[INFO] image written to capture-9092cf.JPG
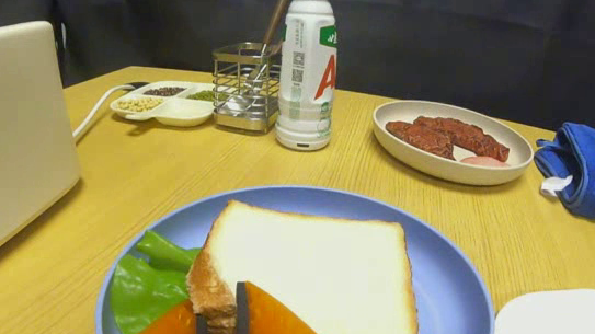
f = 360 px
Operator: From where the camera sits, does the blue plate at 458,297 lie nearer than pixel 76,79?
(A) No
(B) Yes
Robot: (B) Yes
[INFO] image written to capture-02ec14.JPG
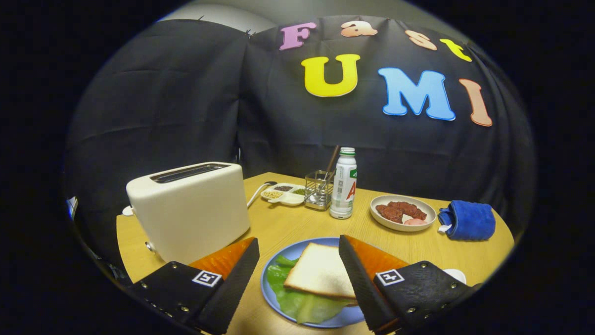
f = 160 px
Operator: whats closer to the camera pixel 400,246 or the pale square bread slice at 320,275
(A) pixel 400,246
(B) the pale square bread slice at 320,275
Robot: (B) the pale square bread slice at 320,275
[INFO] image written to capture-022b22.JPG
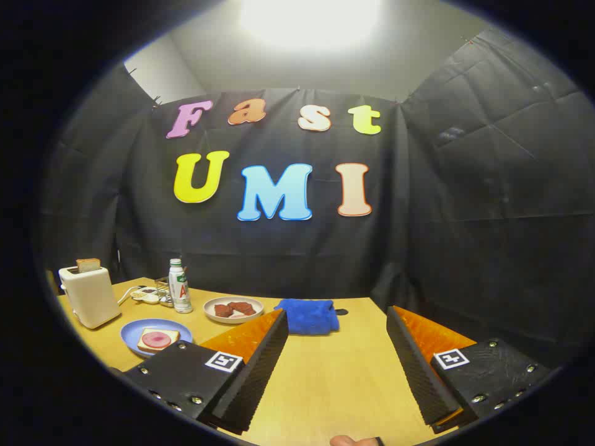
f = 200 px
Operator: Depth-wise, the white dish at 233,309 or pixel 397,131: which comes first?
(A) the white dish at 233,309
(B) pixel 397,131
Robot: (A) the white dish at 233,309
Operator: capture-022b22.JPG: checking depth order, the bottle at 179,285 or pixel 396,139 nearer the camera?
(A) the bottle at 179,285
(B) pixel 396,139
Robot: (A) the bottle at 179,285
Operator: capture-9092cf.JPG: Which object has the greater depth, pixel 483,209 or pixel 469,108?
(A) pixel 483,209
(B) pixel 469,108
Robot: (B) pixel 469,108
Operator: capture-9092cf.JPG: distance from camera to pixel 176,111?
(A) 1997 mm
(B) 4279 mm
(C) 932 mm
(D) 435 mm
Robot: (D) 435 mm
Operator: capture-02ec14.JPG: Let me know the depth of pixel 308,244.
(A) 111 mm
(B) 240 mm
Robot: (B) 240 mm
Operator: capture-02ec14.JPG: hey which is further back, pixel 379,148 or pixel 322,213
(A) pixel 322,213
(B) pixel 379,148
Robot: (B) pixel 379,148
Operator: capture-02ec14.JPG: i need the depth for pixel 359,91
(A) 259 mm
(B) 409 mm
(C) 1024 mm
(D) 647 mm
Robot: (D) 647 mm
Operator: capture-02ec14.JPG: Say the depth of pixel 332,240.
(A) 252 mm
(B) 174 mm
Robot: (A) 252 mm
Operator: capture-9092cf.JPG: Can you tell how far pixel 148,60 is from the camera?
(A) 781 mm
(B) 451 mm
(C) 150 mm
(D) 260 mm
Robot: (A) 781 mm
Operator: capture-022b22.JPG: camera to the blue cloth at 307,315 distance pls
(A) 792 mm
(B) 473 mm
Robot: (B) 473 mm
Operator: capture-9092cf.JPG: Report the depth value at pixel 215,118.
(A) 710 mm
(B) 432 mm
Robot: (B) 432 mm
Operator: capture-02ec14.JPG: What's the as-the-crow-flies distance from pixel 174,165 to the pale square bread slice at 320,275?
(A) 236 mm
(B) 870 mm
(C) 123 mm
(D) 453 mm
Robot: (B) 870 mm
